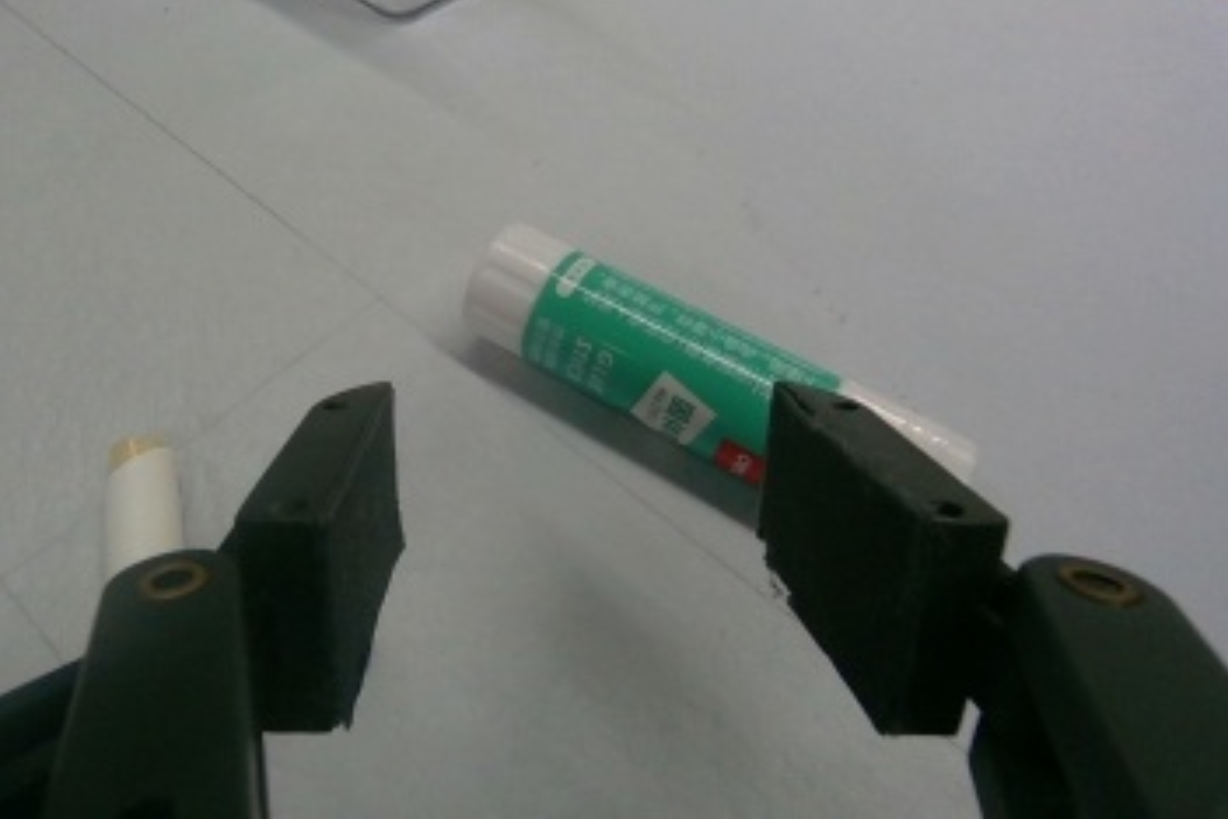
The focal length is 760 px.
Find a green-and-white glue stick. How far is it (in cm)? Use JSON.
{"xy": [648, 376], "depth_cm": 14.2}
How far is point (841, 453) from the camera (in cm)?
8.1
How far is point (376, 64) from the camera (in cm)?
22.4
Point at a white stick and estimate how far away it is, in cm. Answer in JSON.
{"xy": [145, 505], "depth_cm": 13.2}
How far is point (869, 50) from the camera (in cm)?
23.9
